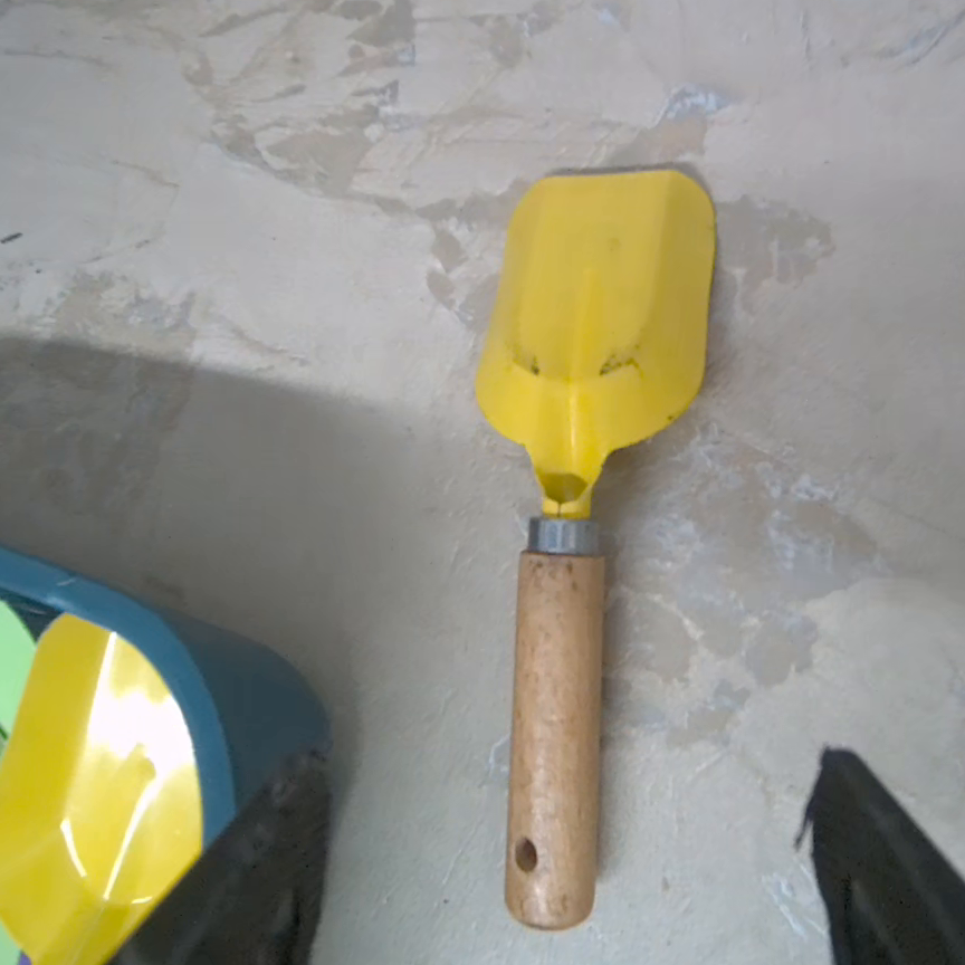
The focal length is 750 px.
Q1. If the robot picked up the wooden handle and carried it over to the yellow shovel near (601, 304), would it move up or down in the image?
A1. up

Q2. Is the width of the wooden handle smaller than 5 centimeters? True or false?
A2. true

